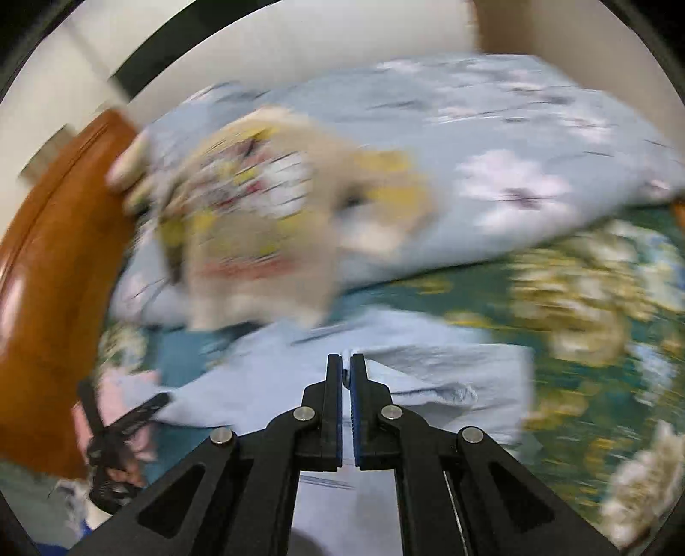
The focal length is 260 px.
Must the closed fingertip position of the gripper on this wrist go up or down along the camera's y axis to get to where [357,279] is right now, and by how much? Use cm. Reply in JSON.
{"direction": "up", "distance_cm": 5.7}

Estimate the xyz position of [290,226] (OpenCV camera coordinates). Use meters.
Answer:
(-0.072, -0.098, 0.375)

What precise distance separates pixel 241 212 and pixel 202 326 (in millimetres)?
187

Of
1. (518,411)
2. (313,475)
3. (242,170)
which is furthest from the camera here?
(242,170)

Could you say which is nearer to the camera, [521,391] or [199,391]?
[521,391]

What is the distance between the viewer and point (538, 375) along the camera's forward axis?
0.26 meters

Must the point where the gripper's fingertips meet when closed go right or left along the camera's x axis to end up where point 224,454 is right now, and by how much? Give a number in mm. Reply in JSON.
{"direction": "left", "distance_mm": 34}

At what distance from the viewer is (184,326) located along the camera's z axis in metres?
0.53

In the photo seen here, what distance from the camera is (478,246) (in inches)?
14.00

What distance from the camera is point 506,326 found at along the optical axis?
309 mm

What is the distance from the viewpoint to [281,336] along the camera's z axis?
42.2 centimetres

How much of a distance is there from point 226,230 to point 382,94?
672 millimetres

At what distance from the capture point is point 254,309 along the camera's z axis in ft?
1.41

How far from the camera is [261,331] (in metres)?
0.45

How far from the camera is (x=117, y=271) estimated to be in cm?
85.4

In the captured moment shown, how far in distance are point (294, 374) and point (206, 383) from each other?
19.5 cm

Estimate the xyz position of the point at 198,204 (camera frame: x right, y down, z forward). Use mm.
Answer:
(-217, -136, 348)

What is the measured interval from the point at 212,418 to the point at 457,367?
403 mm

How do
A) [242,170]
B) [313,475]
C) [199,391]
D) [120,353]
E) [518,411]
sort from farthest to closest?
[120,353]
[199,391]
[242,170]
[313,475]
[518,411]

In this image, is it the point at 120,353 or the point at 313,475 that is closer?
the point at 313,475

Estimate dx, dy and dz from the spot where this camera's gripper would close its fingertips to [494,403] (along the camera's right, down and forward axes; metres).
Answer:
(0.193, 0.102, 0.137)

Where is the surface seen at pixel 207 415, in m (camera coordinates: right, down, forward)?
(-0.235, 0.220, 0.390)

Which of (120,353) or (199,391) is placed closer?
(199,391)

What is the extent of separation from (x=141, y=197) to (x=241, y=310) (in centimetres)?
100.8

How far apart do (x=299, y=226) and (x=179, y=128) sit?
761 millimetres

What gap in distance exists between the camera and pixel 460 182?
373mm

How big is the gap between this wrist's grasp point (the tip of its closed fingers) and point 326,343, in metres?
0.26
